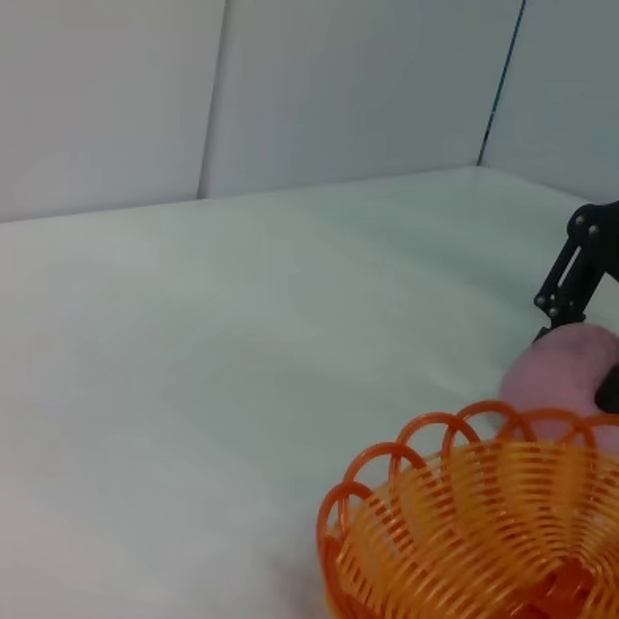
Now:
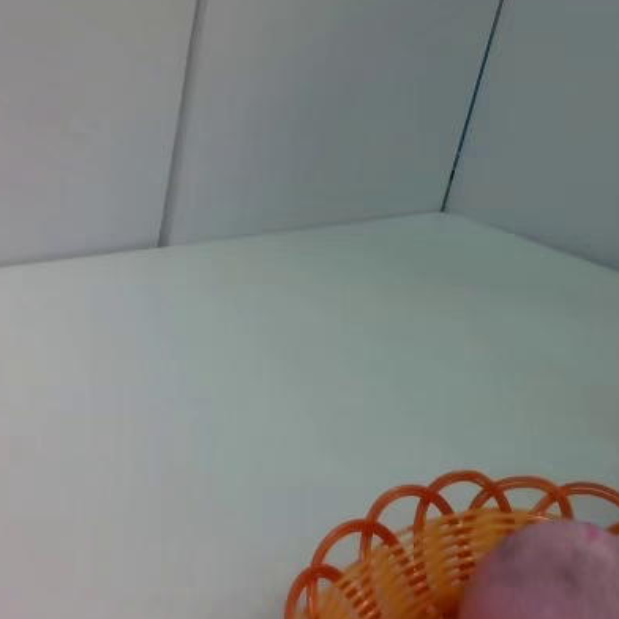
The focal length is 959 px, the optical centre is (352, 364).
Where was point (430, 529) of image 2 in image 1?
[457, 456]
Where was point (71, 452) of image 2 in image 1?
[117, 387]
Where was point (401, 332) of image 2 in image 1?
[435, 280]
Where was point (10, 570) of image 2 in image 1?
[62, 491]
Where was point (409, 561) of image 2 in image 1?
[437, 484]
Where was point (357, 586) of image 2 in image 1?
[386, 504]
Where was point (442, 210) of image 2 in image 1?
[479, 164]
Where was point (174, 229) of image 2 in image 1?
[212, 182]
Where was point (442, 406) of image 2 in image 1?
[474, 350]
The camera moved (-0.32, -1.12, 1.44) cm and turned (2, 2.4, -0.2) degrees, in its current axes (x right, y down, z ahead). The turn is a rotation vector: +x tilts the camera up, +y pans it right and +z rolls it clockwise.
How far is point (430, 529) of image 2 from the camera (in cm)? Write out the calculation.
In image 1: (457, 456)
Lens distortion: small
Without the rotation = (457, 456) rotated by (-2, -2.4, 0.2) degrees = (416, 490)
Disparity in y = 490 - 529 = -39 px
Pixels from centre = 490 - 364 = 126 px
Depth = (focal length * move down - pixels from centre * move ahead) / disparity = (959 * (-1.12) - 126 * 1.44) / (-39) = (-1074.08 - 181.44) / (-39) = -1255.52 / (-39) = 32.2 cm
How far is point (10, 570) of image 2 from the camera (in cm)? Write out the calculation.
In image 1: (62, 491)
Lens distortion: small
Without the rotation = (62, 491) rotated by (-2, -2.4, 0.2) degrees = (15, 526)
Disparity in y = 526 - 570 = -44 px
Pixels from centre = 526 - 364 = 162 px
Depth = (focal length * move down - pixels from centre * move ahead) / disparity = (959 * (-1.12) - 162 * 1.44) / (-44) = (-1074.08 - 233.28) / (-44) = -1307.36 / (-44) = 29.7 cm
